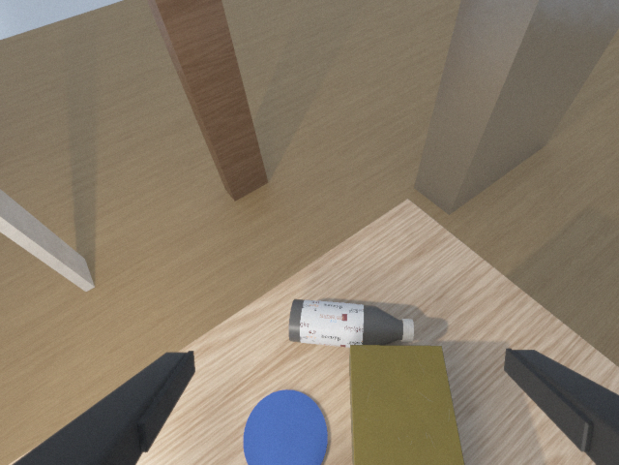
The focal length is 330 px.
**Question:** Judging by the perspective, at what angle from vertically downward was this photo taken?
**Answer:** Approx. 36 degrees

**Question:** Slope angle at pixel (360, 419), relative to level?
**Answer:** Approx. 0 degrees

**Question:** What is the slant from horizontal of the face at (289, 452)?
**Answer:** Approx. 0 degrees

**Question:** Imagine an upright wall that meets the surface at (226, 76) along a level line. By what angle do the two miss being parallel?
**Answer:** Approx. 0 degrees

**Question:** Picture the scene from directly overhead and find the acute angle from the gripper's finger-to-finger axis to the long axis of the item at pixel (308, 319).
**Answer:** Approx. 7 degrees

